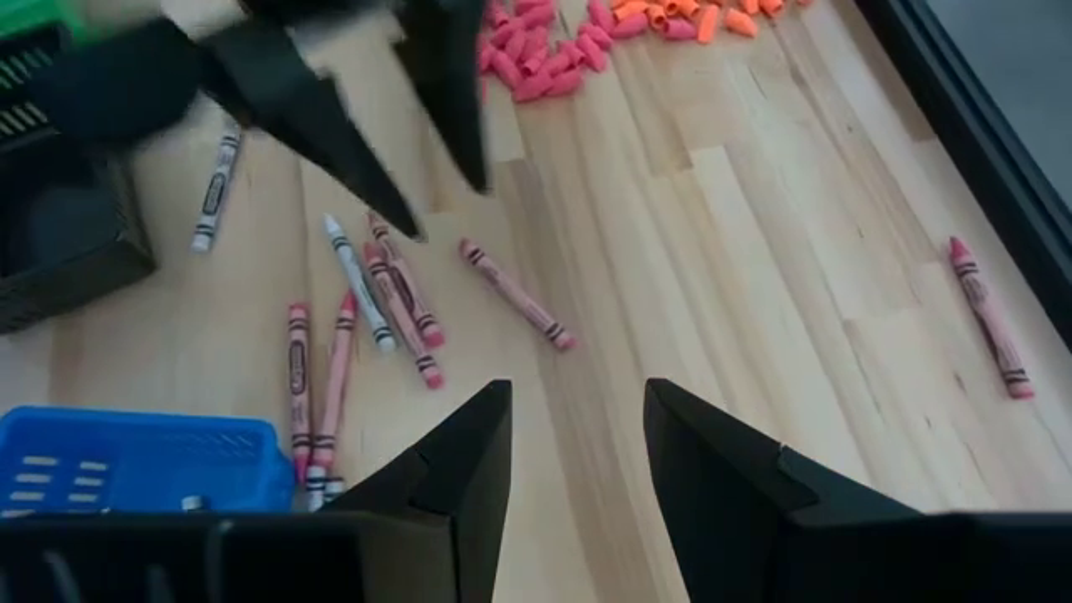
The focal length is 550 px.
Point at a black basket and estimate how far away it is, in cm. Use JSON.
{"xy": [64, 176], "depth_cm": 32.4}
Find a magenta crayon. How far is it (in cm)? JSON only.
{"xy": [505, 283], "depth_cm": 29.5}
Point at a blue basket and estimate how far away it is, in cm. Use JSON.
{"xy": [91, 461], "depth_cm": 24.7}
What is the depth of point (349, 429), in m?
0.272
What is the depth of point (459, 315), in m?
0.294
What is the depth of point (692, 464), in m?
0.082
